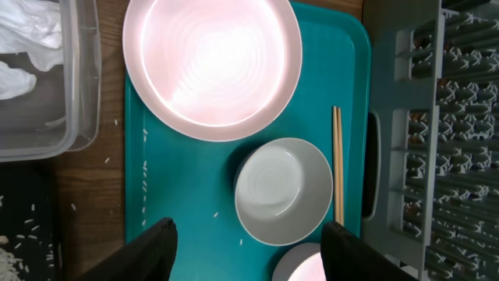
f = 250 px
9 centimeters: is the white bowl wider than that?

yes

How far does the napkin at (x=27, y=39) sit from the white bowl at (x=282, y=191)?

about 29 centimeters

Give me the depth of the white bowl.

about 32 centimeters

